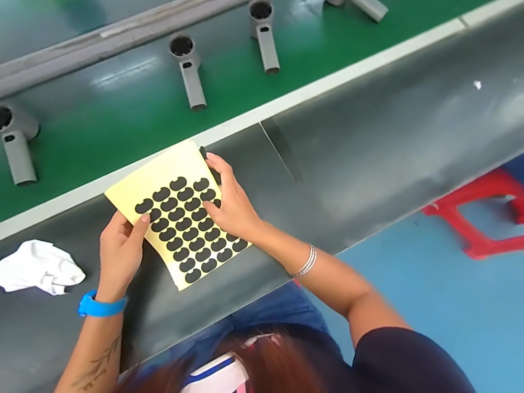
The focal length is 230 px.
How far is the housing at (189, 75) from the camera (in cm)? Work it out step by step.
Endpoints: (178, 35), (203, 108)
True size: about 16.8 cm
Apparent size = sqrt((203 - 178)^2 + (108 - 35)^2) = 77 px
Depth = focal length * true size / apparent size = 230 * 16.8 / 77 = 50.2 cm
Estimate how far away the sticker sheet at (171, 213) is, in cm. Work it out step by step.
Endpoints: (145, 163), (216, 269)
True size: about 22.1 cm
Apparent size = sqrt((216 - 145)^2 + (269 - 163)^2) = 128 px
Depth = focal length * true size / apparent size = 230 * 22.1 / 128 = 39.7 cm
